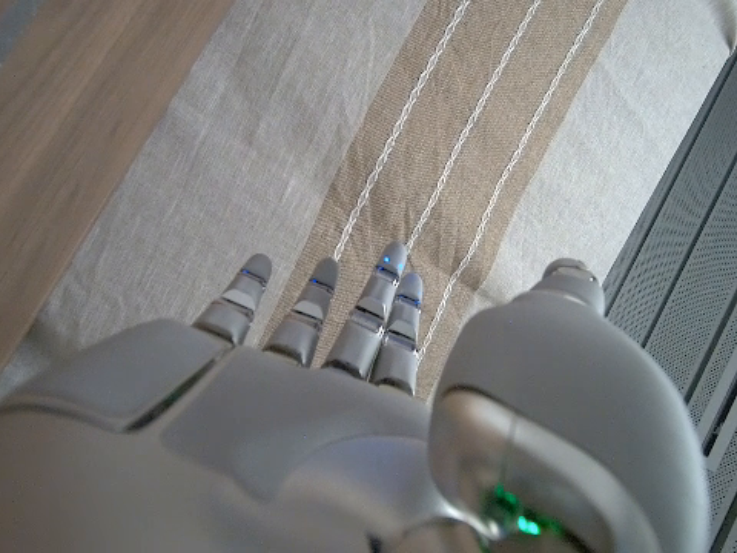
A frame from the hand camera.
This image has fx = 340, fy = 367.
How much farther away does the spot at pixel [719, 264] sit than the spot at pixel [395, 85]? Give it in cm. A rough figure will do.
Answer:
The spot at pixel [719, 264] is farther by 56 cm.
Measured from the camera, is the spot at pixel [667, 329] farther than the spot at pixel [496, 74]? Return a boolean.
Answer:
True
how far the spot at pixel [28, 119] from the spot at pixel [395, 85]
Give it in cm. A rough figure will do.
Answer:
approx 45 cm
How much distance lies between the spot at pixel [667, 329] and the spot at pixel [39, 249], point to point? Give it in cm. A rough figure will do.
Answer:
That's roughly 164 cm.
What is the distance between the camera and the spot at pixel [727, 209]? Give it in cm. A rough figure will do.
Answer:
Looks like 119 cm.
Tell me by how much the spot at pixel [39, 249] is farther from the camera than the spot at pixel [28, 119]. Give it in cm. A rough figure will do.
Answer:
About 11 cm.
